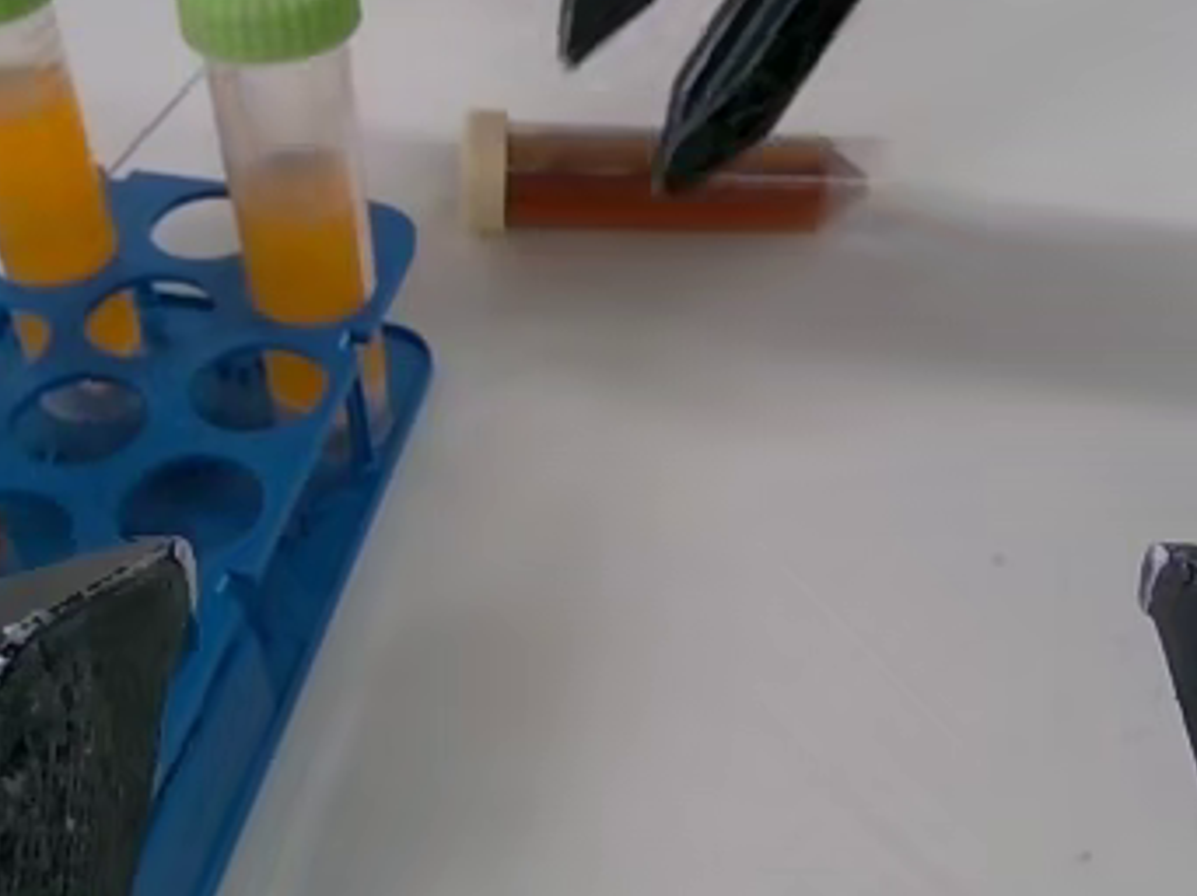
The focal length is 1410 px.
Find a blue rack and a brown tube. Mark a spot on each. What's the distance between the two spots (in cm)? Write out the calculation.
Blue rack: at (99, 446), depth ≈ 28.3 cm
Brown tube: at (526, 176), depth ≈ 38.3 cm
Gap in the image plane ≈ 11.4 cm
Depth gap = 38.3 − 28.3 = 10.0 cm
Distance = √(gap in the image plane² + depth gap²) = √(11.4² + 10.0²) = 15.2 cm
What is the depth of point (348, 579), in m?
0.308
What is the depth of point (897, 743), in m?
0.280
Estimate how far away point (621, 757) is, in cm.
27.8
